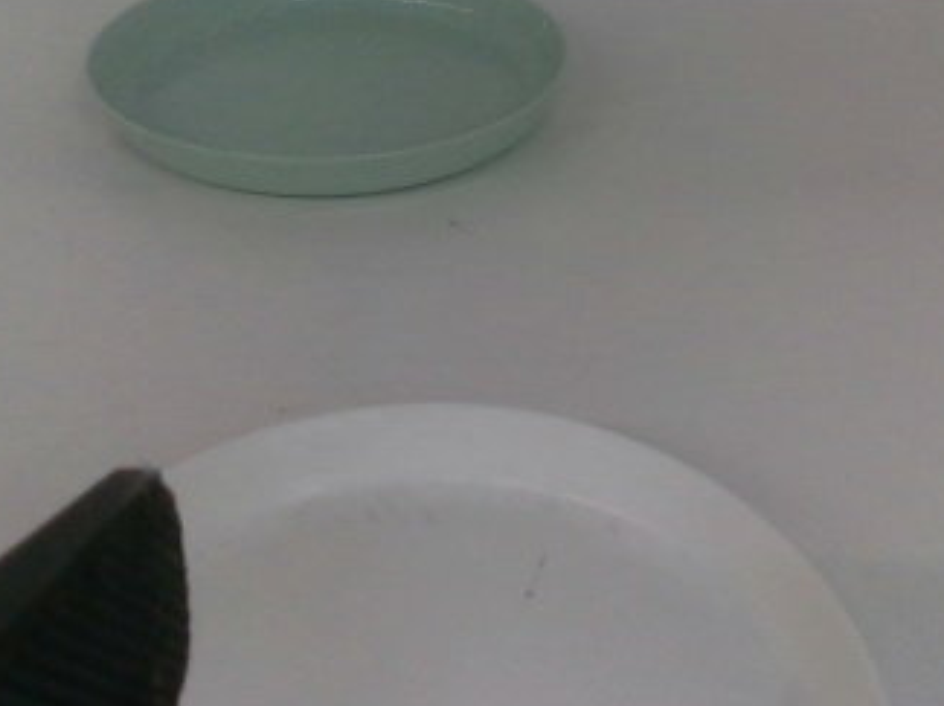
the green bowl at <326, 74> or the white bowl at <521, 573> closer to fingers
the white bowl
